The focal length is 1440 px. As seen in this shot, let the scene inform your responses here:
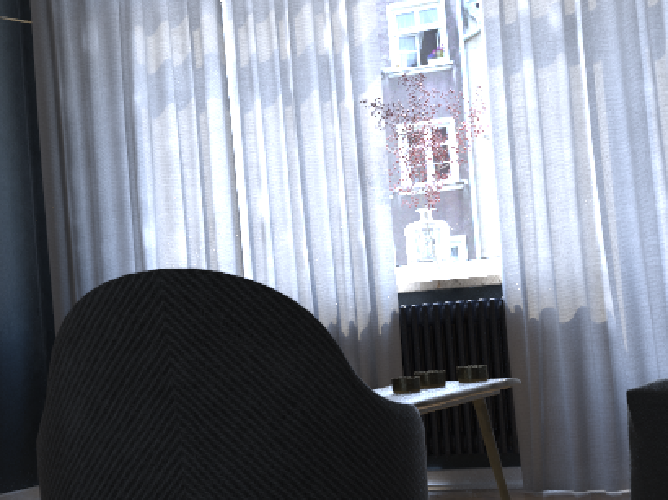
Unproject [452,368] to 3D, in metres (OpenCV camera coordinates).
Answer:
(0.46, 0.46, 5.59)

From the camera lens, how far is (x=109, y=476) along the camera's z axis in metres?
2.14

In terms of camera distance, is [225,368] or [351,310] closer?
[225,368]

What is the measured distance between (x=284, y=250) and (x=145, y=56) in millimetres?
1063

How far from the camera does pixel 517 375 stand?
5.46m

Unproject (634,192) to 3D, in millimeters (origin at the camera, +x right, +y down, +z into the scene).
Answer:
(1098, -208, 5274)

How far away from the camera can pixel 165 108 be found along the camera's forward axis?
6.12 meters

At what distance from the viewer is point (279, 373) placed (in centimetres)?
211

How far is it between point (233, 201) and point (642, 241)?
66.8 inches

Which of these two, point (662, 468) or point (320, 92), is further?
point (320, 92)

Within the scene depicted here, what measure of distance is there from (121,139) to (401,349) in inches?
60.9

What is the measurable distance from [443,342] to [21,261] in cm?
202

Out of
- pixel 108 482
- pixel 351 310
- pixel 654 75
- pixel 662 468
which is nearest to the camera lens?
pixel 662 468

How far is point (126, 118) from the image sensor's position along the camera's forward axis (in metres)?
6.16

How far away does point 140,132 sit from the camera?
20.3 ft

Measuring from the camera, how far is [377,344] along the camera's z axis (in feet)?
18.5

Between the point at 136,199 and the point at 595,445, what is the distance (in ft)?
7.19

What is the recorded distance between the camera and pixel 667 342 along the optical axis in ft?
16.9

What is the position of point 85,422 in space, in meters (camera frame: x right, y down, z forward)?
(-0.37, 0.26, 2.16)

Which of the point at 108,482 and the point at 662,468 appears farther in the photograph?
the point at 108,482

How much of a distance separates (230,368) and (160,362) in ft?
0.33

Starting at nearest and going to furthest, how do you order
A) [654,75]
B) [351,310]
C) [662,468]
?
1. [662,468]
2. [654,75]
3. [351,310]

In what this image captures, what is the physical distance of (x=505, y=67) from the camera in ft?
17.9
